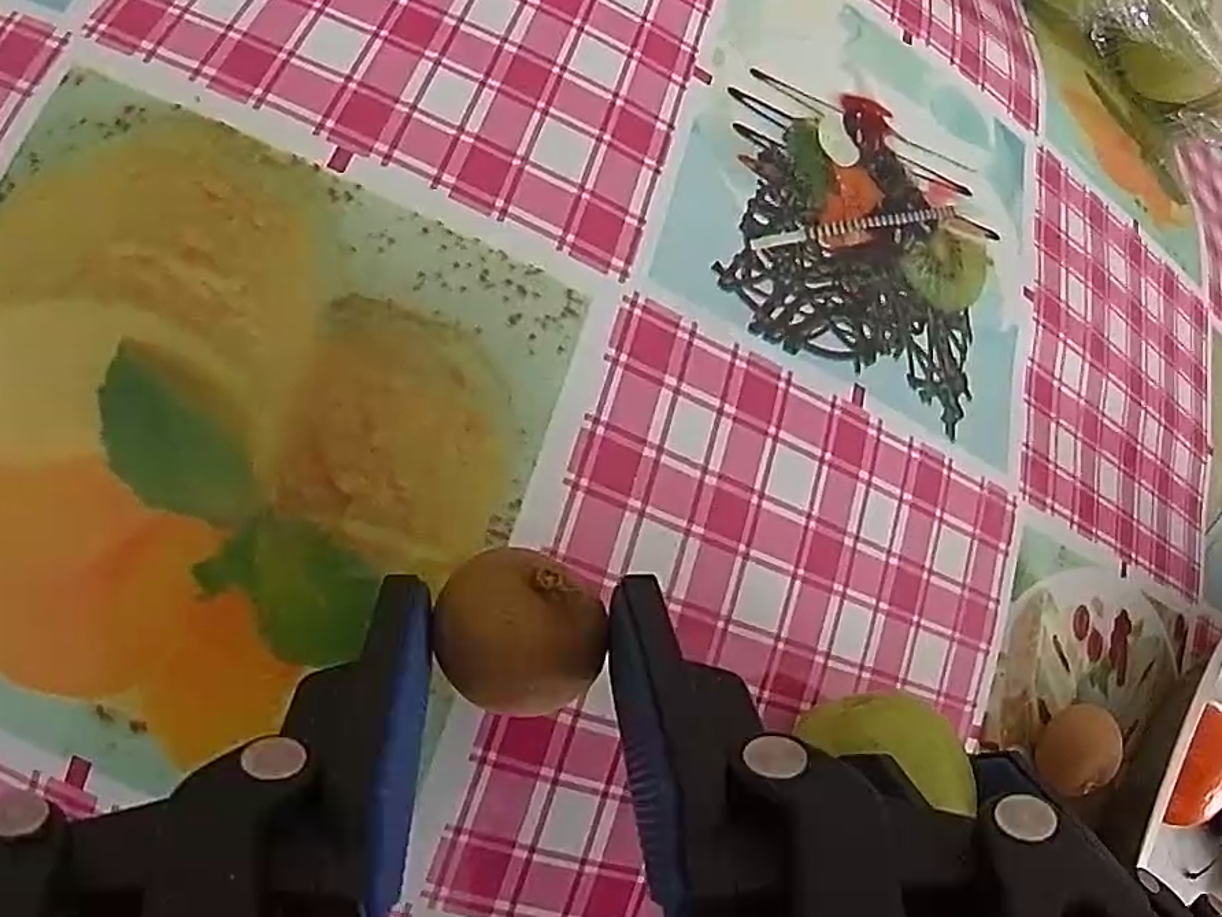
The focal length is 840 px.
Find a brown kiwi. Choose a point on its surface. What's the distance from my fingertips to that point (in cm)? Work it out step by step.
Where the fingertips would meet: at (509, 605), depth: about 13.1 cm
Brown kiwi: at (518, 633), depth: about 11.8 cm
Ahead = object depth - fingertip depth = 11.8 - 13.1 = -1.3 cm
Right of the fingertips: about 0.1 cm
Down from the fingertips: about 0.1 cm
Straight-line distance = sqrt(ahead^2 + right^2 + down^2) = sqrt((-1.3)^2 + 0.1^2 + 0.1^2) = 1.3 cm
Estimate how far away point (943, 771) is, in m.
0.13
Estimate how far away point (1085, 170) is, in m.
0.24
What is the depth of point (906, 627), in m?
0.17
